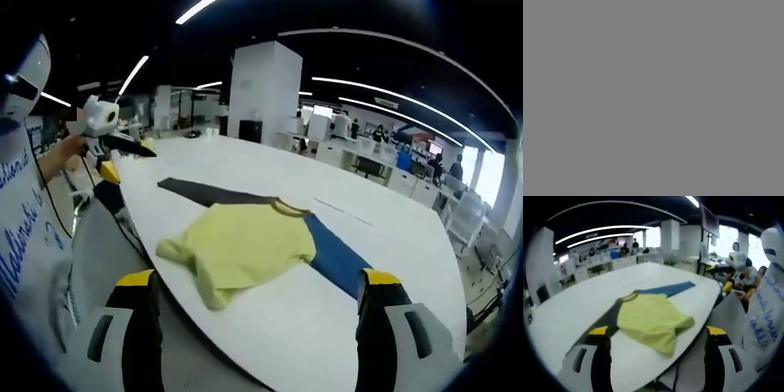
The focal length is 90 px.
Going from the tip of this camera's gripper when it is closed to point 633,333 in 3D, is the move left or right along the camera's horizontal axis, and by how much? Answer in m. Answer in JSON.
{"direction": "left", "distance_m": 0.083}

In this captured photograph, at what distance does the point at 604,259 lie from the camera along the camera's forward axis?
2.044 m

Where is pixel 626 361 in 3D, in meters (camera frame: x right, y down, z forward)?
(-0.097, 0.223, 0.197)

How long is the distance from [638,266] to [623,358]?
1172mm

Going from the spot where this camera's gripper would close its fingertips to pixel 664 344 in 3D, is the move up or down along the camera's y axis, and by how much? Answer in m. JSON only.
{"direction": "down", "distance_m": 0.114}

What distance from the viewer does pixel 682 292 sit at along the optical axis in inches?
22.23

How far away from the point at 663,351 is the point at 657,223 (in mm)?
5897

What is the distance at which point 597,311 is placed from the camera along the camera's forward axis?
392 millimetres

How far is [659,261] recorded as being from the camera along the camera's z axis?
2658 mm

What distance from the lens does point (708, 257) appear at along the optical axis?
994 mm

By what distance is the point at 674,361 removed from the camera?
0.668 ft

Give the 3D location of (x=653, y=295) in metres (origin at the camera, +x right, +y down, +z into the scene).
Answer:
(-0.022, 0.020, 0.535)

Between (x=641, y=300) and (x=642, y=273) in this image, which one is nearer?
(x=641, y=300)

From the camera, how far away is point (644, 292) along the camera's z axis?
0.561 meters

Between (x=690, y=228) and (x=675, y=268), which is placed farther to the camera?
(x=690, y=228)

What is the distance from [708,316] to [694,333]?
0.148 m

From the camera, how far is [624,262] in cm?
235.2

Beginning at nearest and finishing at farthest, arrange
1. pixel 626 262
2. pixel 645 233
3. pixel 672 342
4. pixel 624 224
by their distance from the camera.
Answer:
pixel 672 342
pixel 626 262
pixel 624 224
pixel 645 233

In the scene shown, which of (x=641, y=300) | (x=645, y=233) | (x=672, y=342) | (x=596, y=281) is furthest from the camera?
(x=645, y=233)

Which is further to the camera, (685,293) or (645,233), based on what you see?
(645,233)

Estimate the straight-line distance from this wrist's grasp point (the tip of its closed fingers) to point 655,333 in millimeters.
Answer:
169

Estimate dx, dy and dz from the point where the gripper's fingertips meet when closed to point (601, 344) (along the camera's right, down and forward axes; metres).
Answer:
(-0.050, 0.000, -0.066)

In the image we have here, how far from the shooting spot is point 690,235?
3.893 metres

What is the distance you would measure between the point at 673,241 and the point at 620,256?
2.905 m

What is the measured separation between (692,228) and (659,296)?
515.3 cm

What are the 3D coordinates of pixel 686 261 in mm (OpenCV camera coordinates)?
(1766, -1787, 4721)

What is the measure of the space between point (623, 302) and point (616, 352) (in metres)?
0.291
